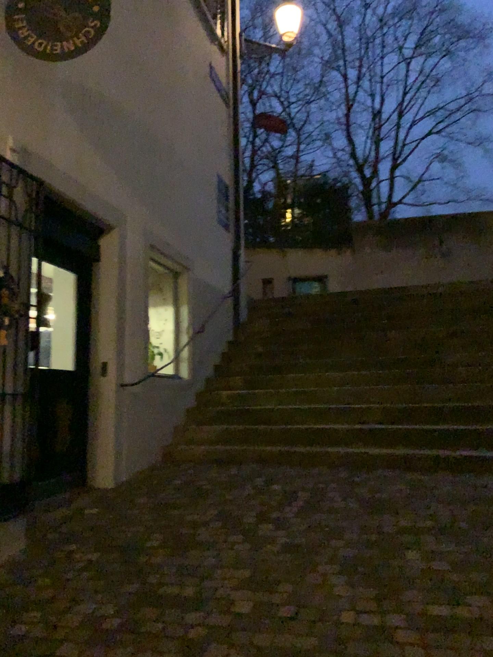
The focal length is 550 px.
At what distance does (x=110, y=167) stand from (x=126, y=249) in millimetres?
678

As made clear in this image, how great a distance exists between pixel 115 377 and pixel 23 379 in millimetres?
1277

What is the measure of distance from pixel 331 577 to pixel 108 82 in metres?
4.04

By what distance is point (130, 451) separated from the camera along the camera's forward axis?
4555 mm

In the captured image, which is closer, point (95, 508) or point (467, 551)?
point (467, 551)

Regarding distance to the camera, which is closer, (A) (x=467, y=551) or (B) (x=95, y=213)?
(A) (x=467, y=551)

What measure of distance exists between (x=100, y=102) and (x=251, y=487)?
3.20m

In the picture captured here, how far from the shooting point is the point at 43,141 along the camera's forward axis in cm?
354

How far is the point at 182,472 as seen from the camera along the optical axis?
15.0ft

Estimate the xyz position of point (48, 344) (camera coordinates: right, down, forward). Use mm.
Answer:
(-1592, 182, 4434)

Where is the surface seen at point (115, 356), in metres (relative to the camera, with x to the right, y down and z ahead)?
(-1.07, 0.29, 4.49)

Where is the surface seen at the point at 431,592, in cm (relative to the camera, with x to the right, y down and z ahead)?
(80, 116, 234)

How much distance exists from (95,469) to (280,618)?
8.01 ft

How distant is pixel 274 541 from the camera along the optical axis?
2.98 metres

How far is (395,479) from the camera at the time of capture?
3.92 meters

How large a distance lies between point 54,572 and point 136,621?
73 centimetres

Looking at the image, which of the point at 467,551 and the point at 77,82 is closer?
the point at 467,551

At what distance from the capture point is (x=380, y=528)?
3051mm

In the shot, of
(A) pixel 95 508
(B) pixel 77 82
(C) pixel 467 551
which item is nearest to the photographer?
(C) pixel 467 551

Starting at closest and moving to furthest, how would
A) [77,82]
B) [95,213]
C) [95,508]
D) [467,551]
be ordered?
1. [467,551]
2. [95,508]
3. [77,82]
4. [95,213]

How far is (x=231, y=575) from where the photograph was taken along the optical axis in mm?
2637

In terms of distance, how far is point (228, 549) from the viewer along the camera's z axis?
293cm

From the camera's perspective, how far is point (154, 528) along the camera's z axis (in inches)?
131
